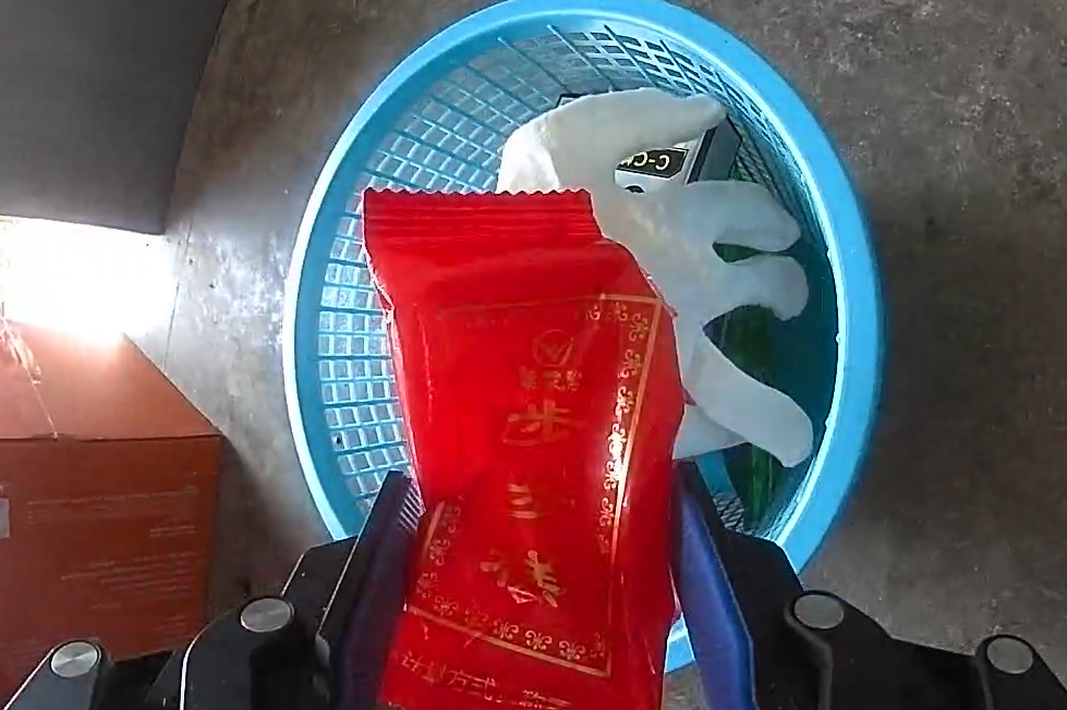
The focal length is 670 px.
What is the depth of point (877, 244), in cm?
34.9
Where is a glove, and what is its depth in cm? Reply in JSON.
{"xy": [716, 256], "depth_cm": 22.8}
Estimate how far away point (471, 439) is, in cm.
11.2
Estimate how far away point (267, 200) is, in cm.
70.7
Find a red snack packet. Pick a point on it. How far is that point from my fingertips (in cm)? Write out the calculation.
Where the fingertips would meet: pixel (542, 509), depth ≈ 12.9 cm
Red snack packet: pixel (543, 463), depth ≈ 11.2 cm
Ahead = object depth - fingertip depth = 11.2 - 12.9 = -1.7 cm
Right of the fingertips ≈ 0.0 cm
Down from the fingertips ≈ -1.3 cm
Distance = √(ahead² + right² + down²) = √((-1.7)² + 0.0² + (-1.3)²) = 2.1 cm
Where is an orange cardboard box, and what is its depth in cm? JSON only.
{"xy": [53, 528], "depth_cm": 57.5}
